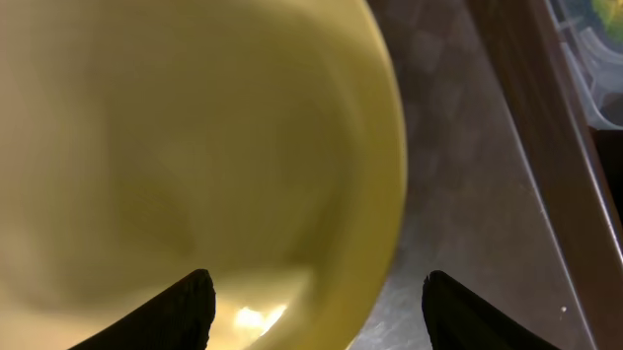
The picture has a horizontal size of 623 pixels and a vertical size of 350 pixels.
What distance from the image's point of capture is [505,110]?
0.391 ft

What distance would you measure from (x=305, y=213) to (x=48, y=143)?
0.085 m

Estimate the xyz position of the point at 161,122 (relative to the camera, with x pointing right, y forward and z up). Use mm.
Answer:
(-49, 105, 17)

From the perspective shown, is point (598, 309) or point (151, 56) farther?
point (598, 309)

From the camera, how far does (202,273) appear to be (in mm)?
90

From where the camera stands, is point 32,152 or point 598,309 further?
point 598,309

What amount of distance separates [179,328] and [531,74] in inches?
5.47

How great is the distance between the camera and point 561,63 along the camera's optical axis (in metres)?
0.114

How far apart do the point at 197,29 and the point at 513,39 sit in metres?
0.110

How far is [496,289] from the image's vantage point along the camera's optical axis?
0.126 m

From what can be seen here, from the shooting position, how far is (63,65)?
9.9 centimetres

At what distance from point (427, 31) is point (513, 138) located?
0.173ft

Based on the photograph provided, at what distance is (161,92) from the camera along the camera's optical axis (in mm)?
104

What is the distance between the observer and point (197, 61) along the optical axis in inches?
4.12

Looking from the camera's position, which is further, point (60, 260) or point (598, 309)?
point (598, 309)

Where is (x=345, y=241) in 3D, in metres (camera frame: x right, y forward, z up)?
(0.012, 0.111, -0.023)

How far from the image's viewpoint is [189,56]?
10.4cm

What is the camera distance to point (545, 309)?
0.425ft

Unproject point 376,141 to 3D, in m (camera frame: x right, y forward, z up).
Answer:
(0.021, 0.105, 0.011)

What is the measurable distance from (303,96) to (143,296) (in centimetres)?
8.8

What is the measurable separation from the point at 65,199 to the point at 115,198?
0.048 feet
